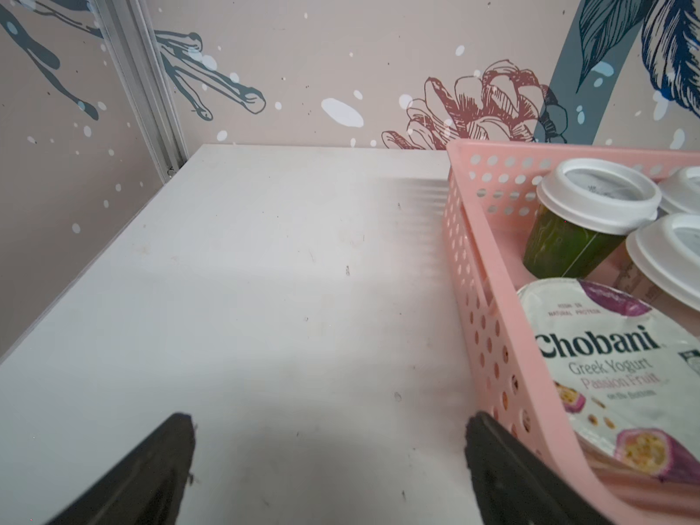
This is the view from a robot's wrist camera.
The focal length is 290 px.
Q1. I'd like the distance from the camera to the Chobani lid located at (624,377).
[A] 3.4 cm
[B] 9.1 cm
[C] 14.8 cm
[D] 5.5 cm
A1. C

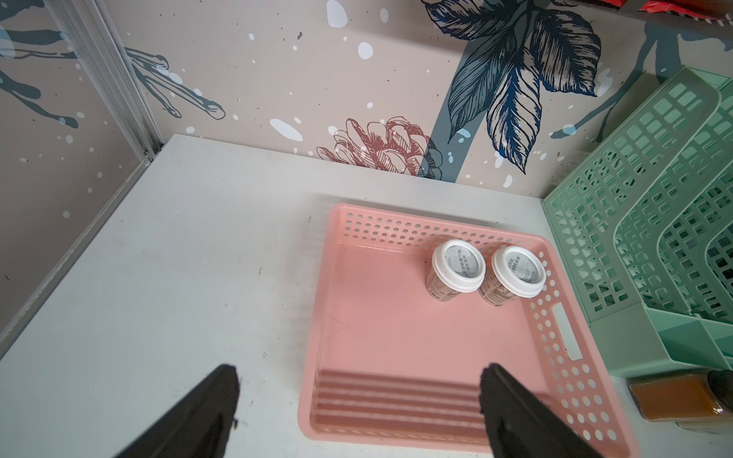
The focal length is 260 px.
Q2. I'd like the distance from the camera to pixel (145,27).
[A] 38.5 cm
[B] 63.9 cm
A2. A

